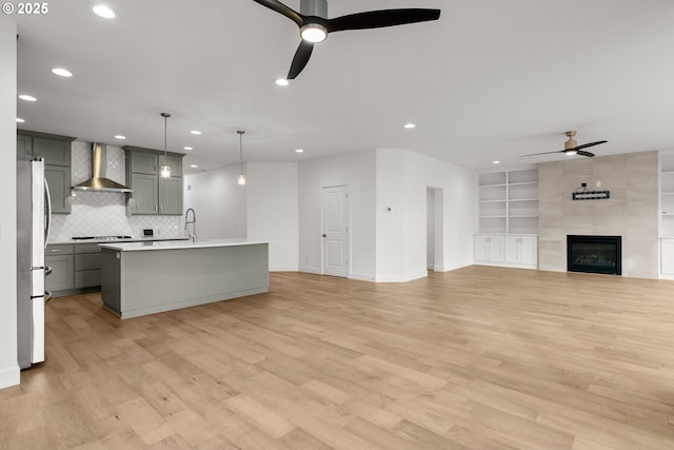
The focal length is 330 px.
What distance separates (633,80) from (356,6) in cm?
329

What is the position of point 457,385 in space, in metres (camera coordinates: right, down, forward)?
(0.91, 1.21, 2.47)

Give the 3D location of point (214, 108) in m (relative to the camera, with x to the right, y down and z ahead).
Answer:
(-1.65, -1.57, 4.39)

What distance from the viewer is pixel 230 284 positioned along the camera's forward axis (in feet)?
17.3

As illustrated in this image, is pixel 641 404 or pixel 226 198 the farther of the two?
pixel 226 198

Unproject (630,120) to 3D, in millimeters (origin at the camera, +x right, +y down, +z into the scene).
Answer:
(4445, -1580, 4949)

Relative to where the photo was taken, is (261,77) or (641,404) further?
(261,77)

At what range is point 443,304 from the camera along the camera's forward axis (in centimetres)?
496

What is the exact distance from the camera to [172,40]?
2.76m

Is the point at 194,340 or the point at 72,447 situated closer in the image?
the point at 72,447

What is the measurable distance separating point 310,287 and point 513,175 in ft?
22.7

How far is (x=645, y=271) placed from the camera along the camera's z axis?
7.32 metres

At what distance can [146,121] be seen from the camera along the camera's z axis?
493 cm

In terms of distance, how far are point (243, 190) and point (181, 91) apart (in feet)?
15.2

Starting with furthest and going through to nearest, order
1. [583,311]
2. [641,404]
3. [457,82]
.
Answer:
1. [583,311]
2. [457,82]
3. [641,404]

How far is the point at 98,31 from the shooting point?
2631 mm

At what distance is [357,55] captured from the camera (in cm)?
302

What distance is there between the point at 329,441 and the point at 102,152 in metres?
6.85

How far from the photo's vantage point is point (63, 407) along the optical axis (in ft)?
7.17

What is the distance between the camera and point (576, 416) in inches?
81.3

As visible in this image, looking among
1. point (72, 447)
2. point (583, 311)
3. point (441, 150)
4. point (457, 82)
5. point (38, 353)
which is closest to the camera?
point (72, 447)

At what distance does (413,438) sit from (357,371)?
0.89m

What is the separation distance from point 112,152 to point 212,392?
6071mm
